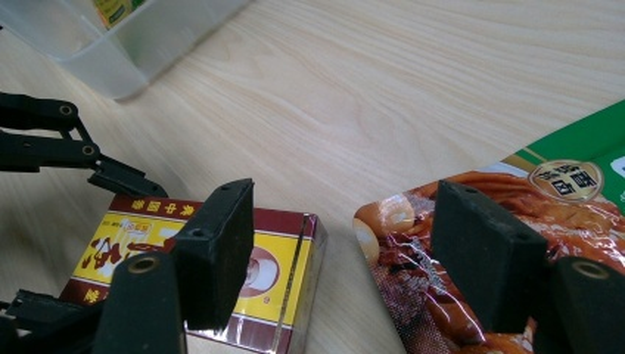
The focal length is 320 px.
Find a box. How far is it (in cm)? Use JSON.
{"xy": [118, 56], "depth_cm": 22.9}
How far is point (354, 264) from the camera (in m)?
0.15
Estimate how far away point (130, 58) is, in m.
0.24
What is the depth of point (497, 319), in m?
0.07
